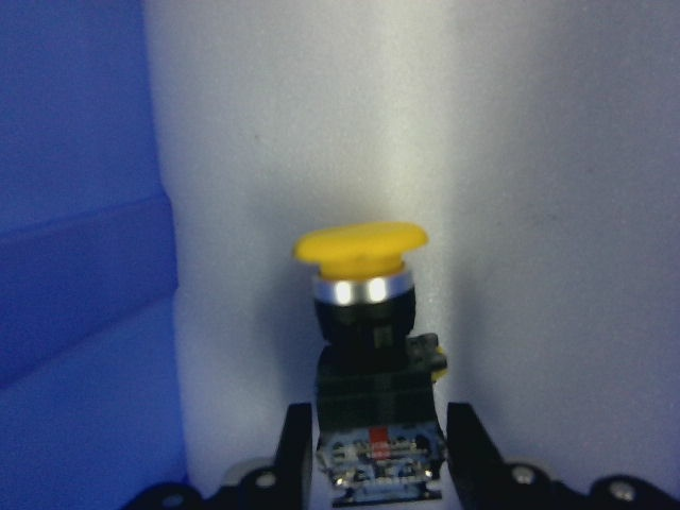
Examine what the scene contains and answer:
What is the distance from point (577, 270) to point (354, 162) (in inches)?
3.24

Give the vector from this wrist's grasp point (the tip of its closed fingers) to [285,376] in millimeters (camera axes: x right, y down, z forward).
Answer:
(-33, -13, 24)

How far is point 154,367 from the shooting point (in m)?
0.168

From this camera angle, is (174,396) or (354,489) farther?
(174,396)

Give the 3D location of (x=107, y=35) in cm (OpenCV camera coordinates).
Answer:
(-6.8, -6.4, 14.2)

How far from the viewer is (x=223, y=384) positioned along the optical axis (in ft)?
0.616

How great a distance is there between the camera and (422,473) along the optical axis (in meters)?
0.135

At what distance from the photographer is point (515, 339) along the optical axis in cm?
17.2

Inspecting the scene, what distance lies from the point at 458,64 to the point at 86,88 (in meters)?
0.109

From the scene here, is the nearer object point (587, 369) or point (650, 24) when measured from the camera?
point (650, 24)

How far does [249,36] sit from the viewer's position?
6.31 inches

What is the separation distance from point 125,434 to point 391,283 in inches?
3.73

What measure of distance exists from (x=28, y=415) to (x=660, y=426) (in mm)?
193

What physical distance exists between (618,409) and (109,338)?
0.169 m

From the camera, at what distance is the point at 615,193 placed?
156 mm

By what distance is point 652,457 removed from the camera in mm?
172

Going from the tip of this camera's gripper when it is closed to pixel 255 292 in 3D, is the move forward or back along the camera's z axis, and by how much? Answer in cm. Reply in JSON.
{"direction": "forward", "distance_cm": 1.9}

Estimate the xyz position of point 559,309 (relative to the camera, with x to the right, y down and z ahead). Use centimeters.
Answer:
(7.4, 1.8, 16.7)

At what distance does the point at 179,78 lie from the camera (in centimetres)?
16.6

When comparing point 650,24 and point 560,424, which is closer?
point 650,24

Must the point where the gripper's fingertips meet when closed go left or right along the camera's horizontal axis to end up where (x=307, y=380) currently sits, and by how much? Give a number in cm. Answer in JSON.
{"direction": "left", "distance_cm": 2.5}

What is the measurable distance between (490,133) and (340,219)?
0.056 metres

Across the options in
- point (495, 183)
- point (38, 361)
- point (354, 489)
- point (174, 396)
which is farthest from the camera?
point (174, 396)

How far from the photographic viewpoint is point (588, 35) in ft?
0.485

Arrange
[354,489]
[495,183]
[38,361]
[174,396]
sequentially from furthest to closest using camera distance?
[174,396] → [495,183] → [354,489] → [38,361]

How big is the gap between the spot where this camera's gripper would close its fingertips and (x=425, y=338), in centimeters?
3.6

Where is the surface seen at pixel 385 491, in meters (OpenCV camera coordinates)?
(0.012, 0.066, 0.138)
